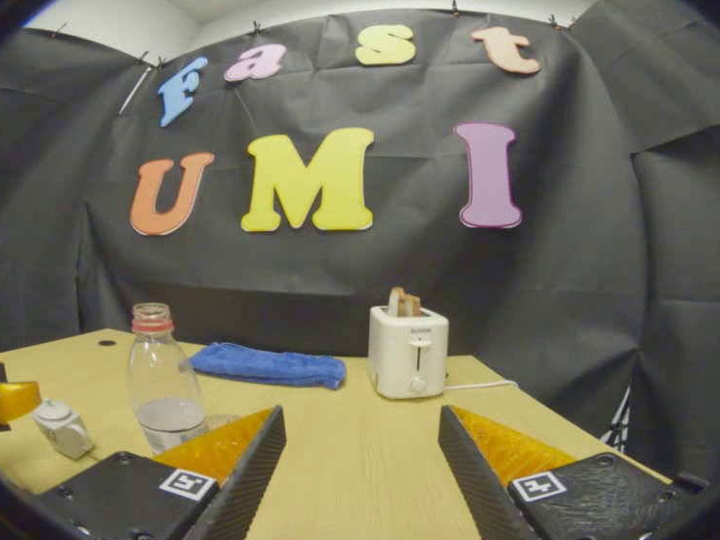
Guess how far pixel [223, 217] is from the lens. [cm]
78.8 centimeters

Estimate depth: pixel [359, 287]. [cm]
72.8 centimeters

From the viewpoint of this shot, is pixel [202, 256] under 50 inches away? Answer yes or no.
yes

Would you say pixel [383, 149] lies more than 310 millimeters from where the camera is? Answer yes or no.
yes

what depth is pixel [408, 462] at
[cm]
30.7 centimeters

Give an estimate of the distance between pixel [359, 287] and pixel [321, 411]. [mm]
351 millimeters

